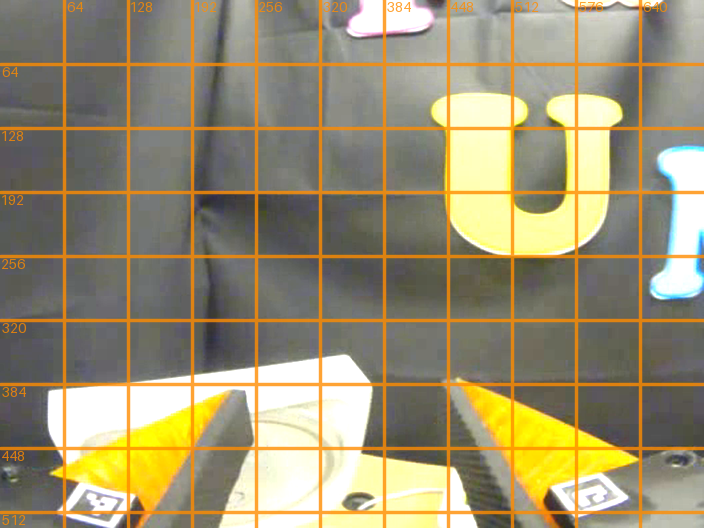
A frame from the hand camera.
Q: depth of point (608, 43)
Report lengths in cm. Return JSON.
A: {"estimate_cm": 60.1}
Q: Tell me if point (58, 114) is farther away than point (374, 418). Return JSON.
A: {"estimate": false}
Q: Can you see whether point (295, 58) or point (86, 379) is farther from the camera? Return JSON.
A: {"estimate": "point (295, 58)"}
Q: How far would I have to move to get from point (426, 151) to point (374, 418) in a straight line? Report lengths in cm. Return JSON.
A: {"estimate_cm": 62.3}
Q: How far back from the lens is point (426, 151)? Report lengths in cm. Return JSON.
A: {"estimate_cm": 74.9}
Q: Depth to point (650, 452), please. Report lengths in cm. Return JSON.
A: {"estimate_cm": 68.5}
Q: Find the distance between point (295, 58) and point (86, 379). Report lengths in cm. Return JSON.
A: {"estimate_cm": 86.9}
